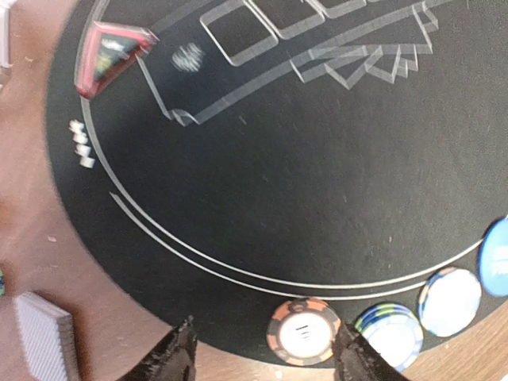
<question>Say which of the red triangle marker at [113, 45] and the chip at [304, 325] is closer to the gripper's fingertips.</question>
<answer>the chip</answer>
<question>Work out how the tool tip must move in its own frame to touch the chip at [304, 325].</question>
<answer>right 0.021 m, down 0.028 m, forward 0.027 m</answer>
